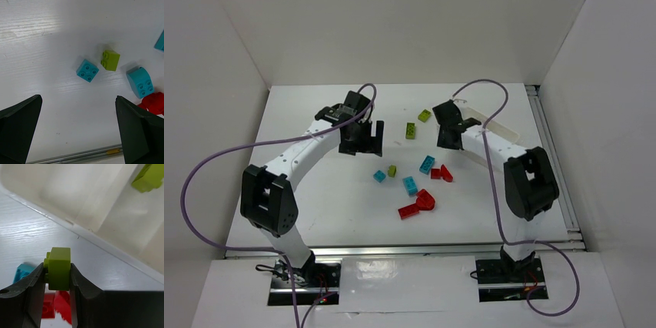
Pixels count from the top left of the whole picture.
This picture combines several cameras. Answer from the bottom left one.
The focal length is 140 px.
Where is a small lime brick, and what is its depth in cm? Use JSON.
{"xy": [60, 258], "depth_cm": 12.6}
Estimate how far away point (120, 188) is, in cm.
18.8
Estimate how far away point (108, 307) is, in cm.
3.2
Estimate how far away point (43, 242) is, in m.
0.211
